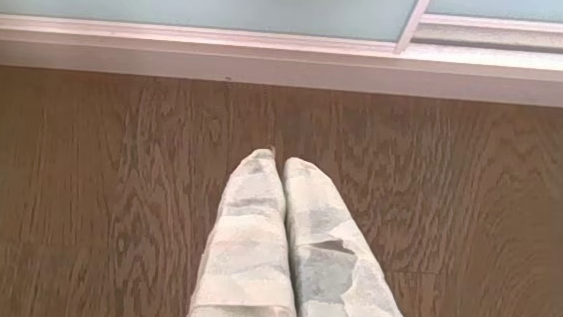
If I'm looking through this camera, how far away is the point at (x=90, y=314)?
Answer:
About 26.3 in.
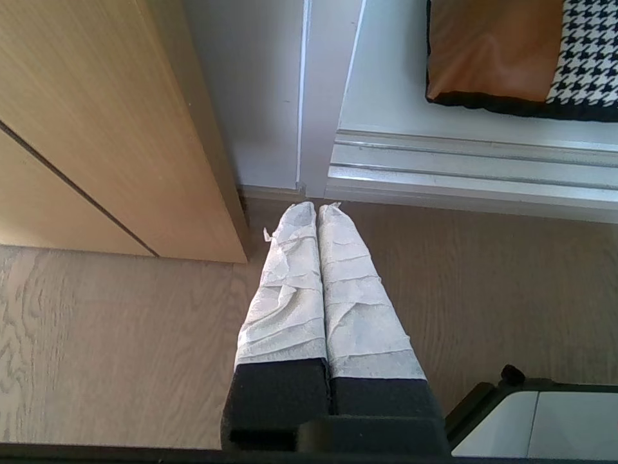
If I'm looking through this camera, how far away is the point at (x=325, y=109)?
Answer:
About 19.4 in.
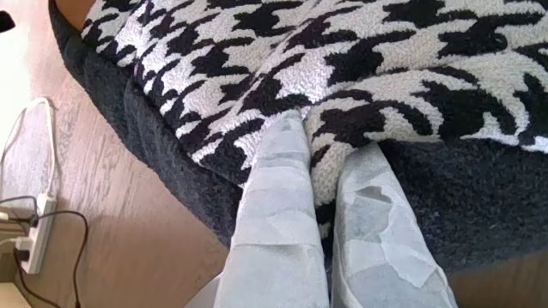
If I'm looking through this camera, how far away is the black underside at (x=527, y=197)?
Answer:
About 6.0 in.
